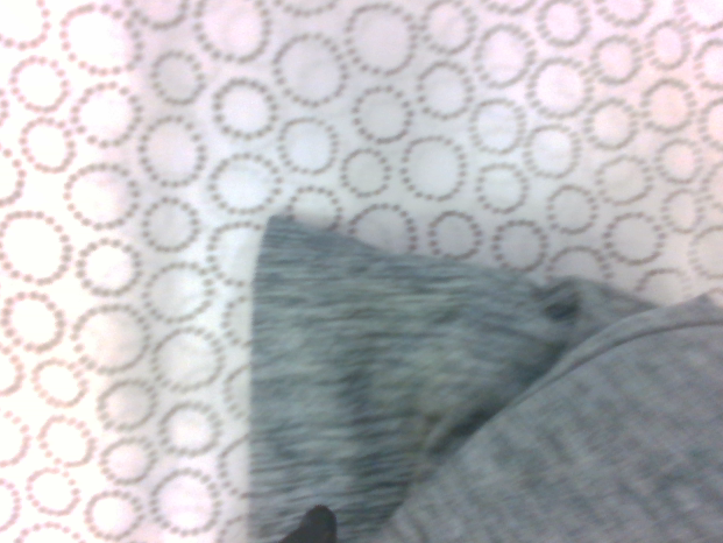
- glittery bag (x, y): not in this picture
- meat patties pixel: can't see any meat patties
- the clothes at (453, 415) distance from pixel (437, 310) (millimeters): 27
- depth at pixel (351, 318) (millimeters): 180
